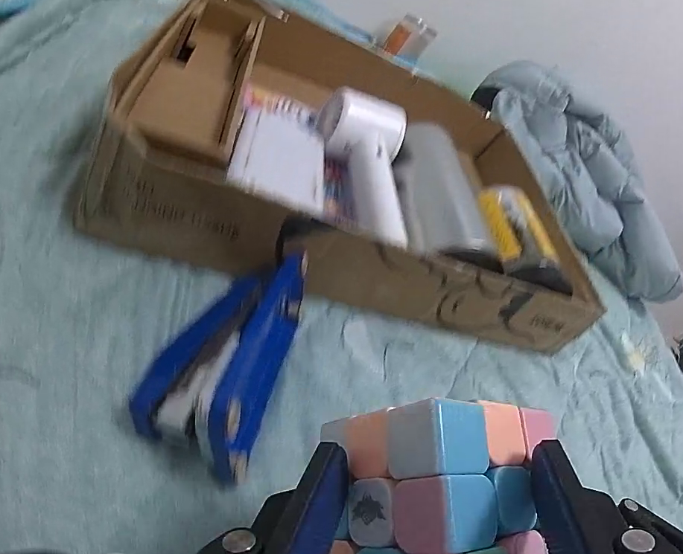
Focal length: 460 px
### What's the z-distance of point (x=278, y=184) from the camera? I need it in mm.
272

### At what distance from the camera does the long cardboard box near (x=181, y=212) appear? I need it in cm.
24.8

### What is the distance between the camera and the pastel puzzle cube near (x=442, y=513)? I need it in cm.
9.5

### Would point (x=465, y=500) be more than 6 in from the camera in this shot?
no

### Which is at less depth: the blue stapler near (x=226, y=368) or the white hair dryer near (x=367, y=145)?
blue stapler

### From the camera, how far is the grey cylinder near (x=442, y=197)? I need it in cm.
33.5

